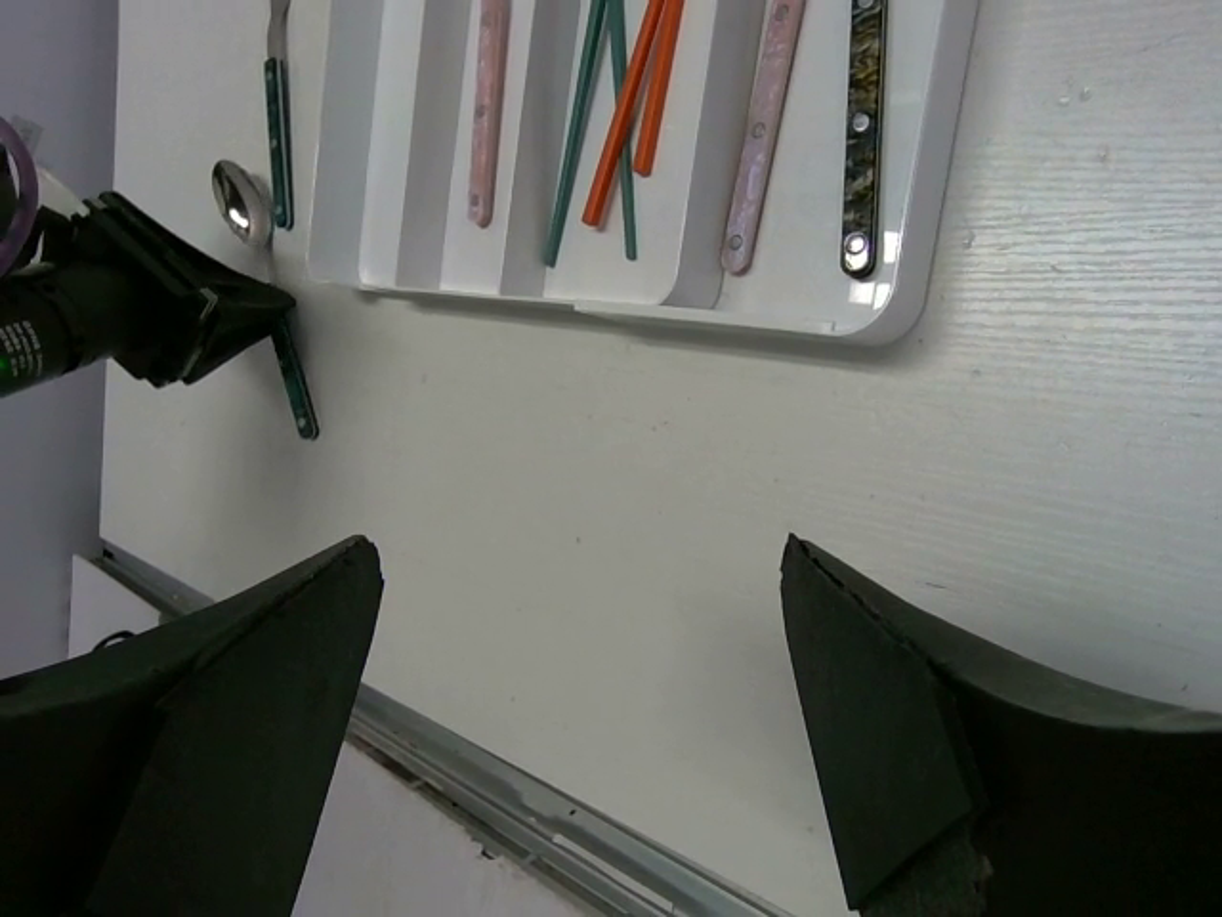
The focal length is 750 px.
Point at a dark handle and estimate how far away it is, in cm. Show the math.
Position in the image: (273, 71)
Endpoints: (275, 59), (286, 227)
Size in pixels = √((286 − 275)² + (227 − 59)²) = 168 px
Physical size ≈ 11.8 cm
Depth = focal length × physical size ÷ size in pixels = 750 × 11.8 ÷ 168 = 52.7 cm
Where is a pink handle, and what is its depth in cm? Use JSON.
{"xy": [770, 90], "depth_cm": 30.6}
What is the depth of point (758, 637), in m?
0.325
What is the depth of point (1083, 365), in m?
0.252
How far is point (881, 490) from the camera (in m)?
0.292
